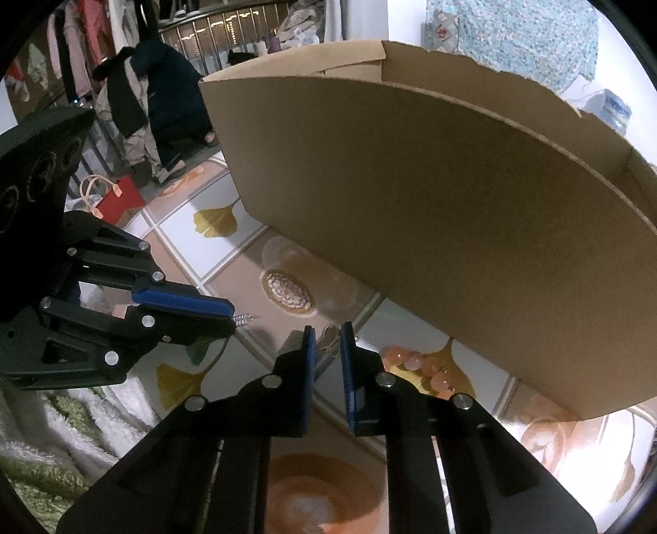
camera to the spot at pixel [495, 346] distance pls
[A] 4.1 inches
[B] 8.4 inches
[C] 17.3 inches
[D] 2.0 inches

A

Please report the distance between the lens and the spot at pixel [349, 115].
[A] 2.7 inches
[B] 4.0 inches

A

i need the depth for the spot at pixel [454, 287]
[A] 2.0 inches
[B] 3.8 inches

B

